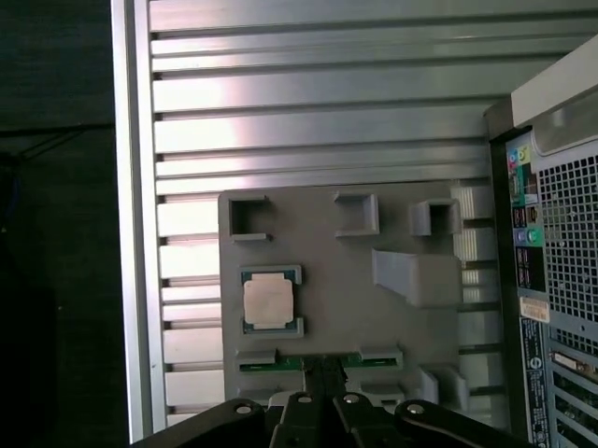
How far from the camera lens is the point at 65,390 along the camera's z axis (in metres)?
1.162

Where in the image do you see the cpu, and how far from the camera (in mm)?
[268,300], 328 mm

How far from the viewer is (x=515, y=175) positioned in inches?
12.69

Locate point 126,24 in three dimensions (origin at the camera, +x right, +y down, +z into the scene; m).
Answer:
(-0.166, -0.198, 0.358)

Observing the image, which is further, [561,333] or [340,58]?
[340,58]

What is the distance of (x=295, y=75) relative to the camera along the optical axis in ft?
1.169

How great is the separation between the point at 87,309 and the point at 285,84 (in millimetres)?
1122

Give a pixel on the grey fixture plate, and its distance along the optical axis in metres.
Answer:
(327, 244), 0.345 metres

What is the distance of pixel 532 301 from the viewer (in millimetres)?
313

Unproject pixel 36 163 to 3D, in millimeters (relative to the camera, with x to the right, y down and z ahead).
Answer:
(-844, -208, 1189)

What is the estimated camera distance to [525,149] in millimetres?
309

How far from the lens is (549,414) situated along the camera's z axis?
32.9 cm

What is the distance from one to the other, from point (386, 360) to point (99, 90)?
50.23 inches

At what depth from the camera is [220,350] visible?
0.347 m

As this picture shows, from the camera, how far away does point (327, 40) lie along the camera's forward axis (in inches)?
14.07

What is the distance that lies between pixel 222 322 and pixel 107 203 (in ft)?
3.342

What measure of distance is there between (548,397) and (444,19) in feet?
1.201

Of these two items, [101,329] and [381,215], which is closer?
[381,215]

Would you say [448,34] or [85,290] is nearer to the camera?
[448,34]
